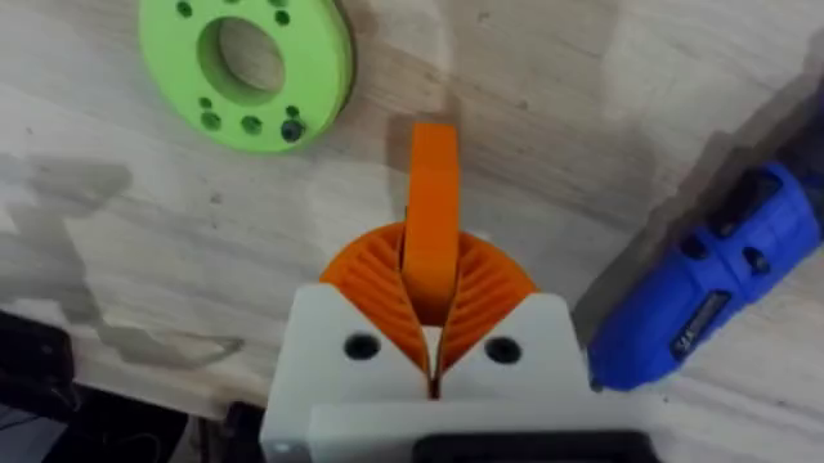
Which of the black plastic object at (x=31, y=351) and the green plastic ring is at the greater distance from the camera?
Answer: the black plastic object
